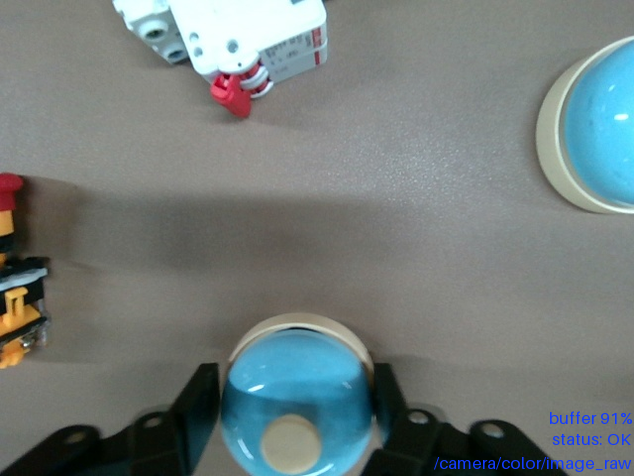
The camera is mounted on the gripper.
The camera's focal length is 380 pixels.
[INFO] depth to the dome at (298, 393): 130 millimeters
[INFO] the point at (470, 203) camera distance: 155 millimeters
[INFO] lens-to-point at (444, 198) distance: 155 millimeters
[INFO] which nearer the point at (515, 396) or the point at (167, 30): the point at (167, 30)
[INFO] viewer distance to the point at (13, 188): 146 millimeters
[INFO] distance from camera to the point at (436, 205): 156 millimeters
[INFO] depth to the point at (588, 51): 148 millimeters
